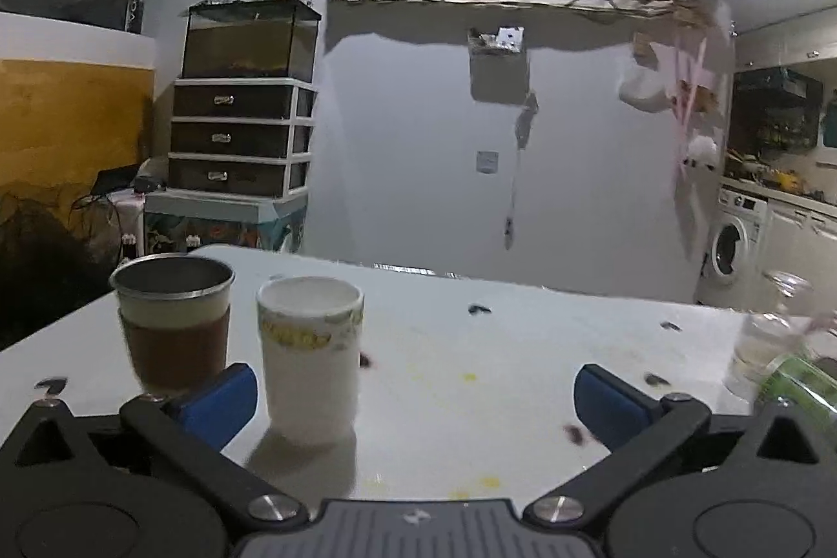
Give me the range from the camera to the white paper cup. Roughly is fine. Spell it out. twenty-five centimetres
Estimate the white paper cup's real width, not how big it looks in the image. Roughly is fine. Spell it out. six centimetres
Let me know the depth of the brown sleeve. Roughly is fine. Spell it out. twenty-five centimetres
